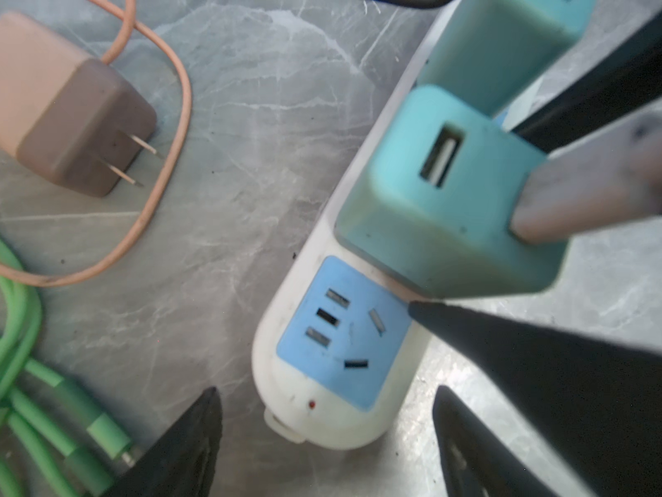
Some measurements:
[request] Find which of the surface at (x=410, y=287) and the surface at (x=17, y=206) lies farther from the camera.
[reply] the surface at (x=17, y=206)
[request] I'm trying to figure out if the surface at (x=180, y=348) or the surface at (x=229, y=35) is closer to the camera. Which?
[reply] the surface at (x=180, y=348)
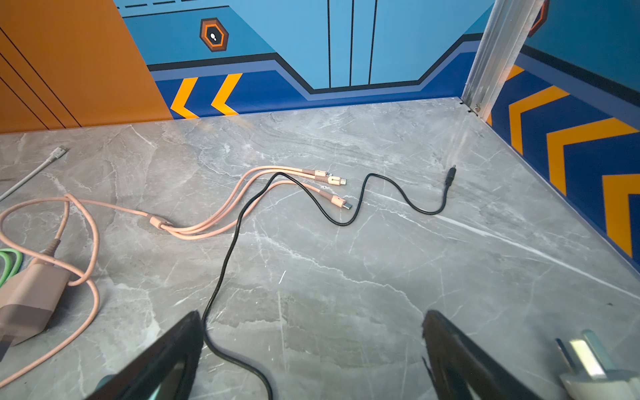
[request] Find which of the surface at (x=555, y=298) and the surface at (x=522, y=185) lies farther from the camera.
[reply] the surface at (x=522, y=185)
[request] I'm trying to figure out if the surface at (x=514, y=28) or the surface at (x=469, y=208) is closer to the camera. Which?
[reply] the surface at (x=469, y=208)
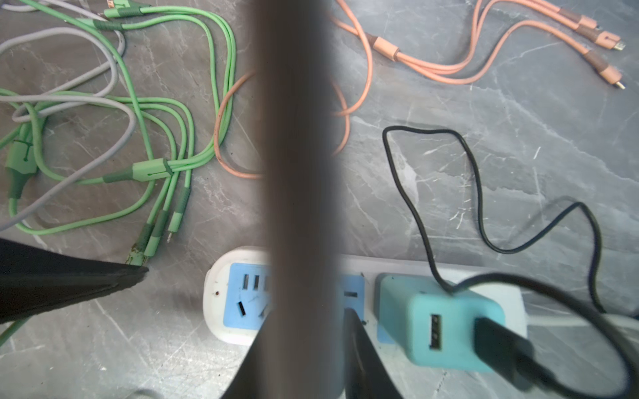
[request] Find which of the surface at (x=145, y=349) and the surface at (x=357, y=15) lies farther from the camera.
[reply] the surface at (x=357, y=15)
